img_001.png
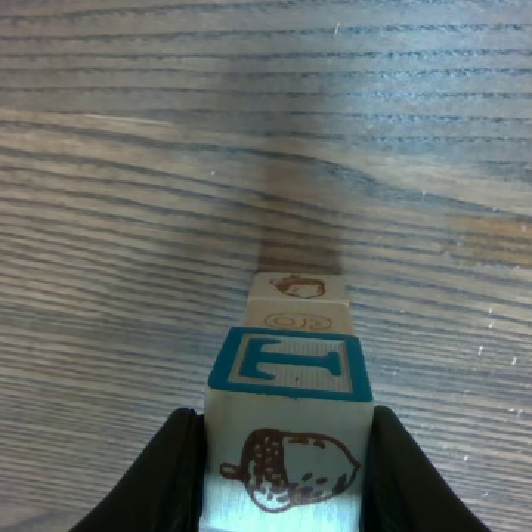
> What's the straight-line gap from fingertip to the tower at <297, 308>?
51 mm
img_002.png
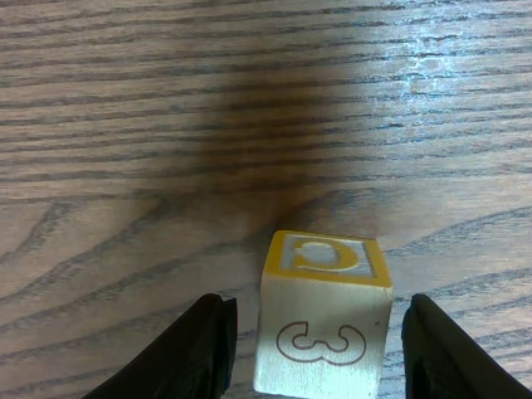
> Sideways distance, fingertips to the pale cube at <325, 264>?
right by 5 mm
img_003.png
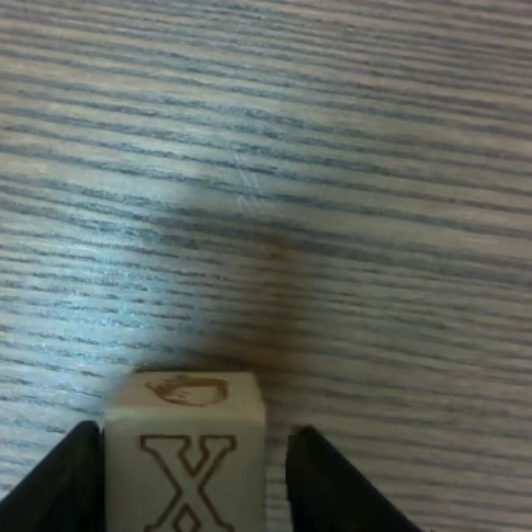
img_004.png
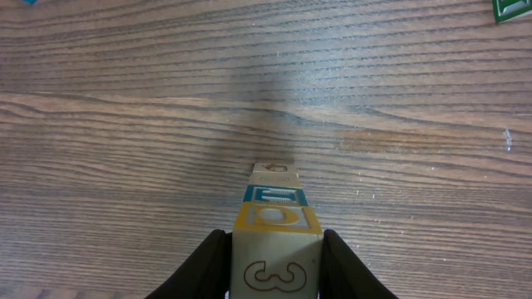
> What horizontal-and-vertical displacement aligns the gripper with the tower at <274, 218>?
right by 4 mm; up by 11 mm
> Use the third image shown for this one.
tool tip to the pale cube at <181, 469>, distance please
11 mm
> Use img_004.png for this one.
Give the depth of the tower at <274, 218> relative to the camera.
92 mm
